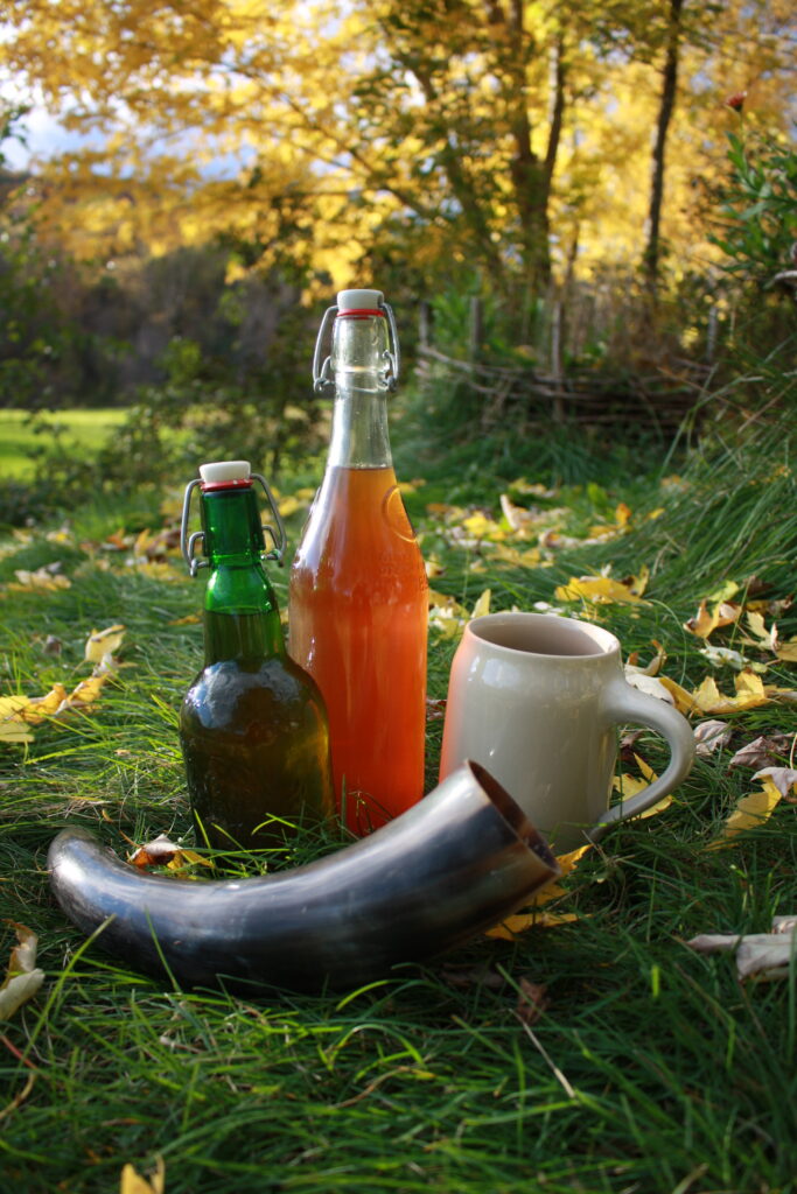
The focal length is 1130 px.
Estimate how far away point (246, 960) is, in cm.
54.1
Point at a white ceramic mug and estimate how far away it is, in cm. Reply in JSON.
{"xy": [554, 720], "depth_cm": 60.5}
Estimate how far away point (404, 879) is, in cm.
52.2
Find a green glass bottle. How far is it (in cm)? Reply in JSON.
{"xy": [247, 683], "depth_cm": 61.0}
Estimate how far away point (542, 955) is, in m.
0.565
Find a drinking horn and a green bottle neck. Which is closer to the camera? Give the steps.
Drinking horn: at (316, 899), depth ≈ 53.5 cm
Green bottle neck: at (237, 582), depth ≈ 60.9 cm
Compare the depths: 53.5 < 60.9
Closer to the camera: drinking horn
